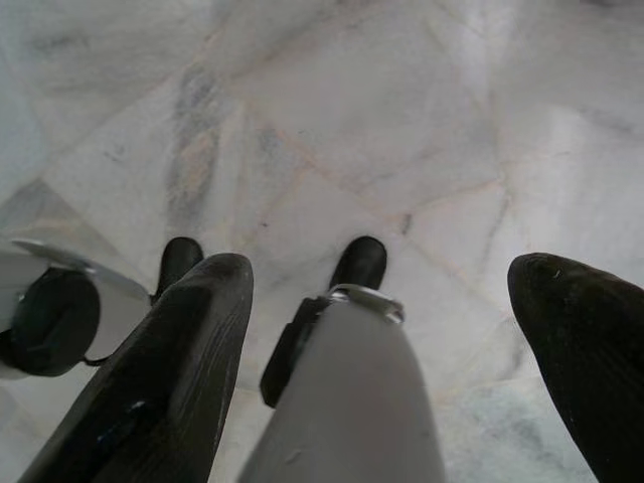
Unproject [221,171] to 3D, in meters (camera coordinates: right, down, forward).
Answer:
(-0.159, -0.107, 0.649)

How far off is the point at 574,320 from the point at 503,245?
58.7 centimetres

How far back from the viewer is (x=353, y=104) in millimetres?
625

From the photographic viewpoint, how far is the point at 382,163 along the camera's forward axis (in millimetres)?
624

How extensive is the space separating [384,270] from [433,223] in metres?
0.102

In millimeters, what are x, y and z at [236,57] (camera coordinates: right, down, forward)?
(-133, -286, 641)

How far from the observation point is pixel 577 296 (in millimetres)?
75

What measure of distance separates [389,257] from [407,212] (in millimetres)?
73

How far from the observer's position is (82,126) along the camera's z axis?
0.673 meters

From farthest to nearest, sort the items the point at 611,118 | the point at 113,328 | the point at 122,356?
1. the point at 611,118
2. the point at 113,328
3. the point at 122,356

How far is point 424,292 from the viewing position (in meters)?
0.628

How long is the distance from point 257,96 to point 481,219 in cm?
39.6

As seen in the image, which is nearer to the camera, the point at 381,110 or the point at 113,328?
the point at 113,328

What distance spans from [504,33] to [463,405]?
567 mm

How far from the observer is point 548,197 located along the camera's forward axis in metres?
0.607

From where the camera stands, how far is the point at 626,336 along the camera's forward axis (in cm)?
6.4

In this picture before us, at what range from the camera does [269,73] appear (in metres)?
0.637

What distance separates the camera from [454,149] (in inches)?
24.17

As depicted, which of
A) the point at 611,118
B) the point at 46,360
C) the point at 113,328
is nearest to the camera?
the point at 46,360

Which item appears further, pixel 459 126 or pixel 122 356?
pixel 459 126

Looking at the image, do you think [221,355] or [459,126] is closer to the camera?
[221,355]

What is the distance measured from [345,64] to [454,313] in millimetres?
417

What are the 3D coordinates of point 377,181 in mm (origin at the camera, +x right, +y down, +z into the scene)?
(87, -88, 626)
